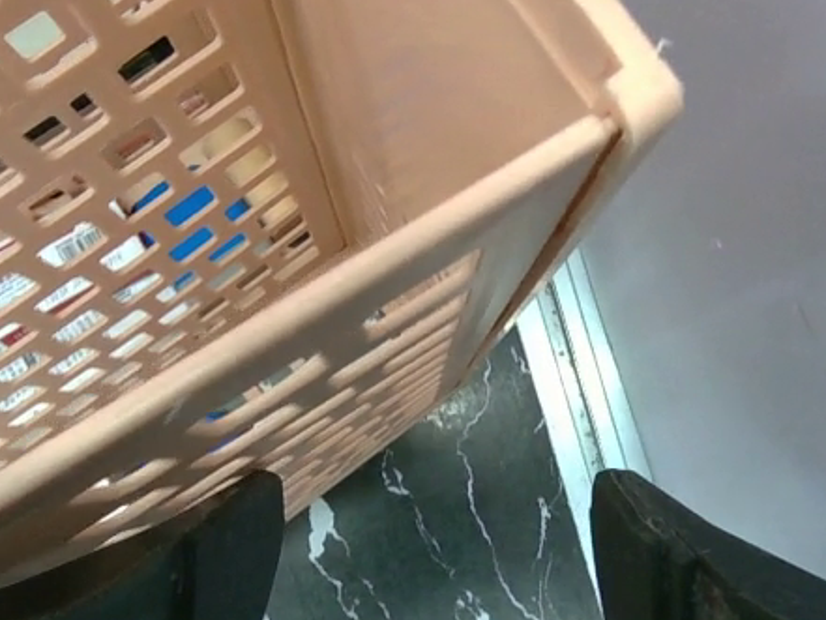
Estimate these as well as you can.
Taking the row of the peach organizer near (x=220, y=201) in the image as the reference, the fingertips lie below it.
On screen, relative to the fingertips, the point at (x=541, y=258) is higher.
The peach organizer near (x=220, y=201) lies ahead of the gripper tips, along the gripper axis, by 9.0 centimeters.
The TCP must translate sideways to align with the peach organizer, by 6.1 centimeters left.
